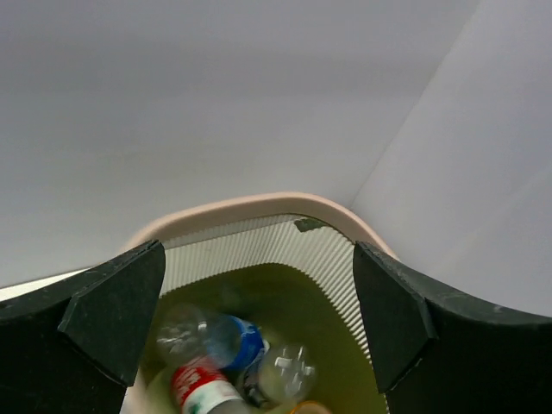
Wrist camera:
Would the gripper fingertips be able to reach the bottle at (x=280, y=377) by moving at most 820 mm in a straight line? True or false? true
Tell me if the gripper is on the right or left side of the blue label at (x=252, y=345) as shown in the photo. right
